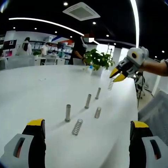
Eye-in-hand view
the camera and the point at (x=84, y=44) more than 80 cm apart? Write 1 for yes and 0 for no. 1
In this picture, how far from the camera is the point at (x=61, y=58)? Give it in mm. I'd estimate 3021 mm.
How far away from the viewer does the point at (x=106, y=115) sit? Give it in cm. Depth: 25.1 cm.
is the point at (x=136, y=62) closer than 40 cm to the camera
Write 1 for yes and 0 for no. 1
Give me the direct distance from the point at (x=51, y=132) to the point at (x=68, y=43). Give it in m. Roughly 5.662 m.
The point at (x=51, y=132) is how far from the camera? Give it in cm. It's about 14.5 cm away.
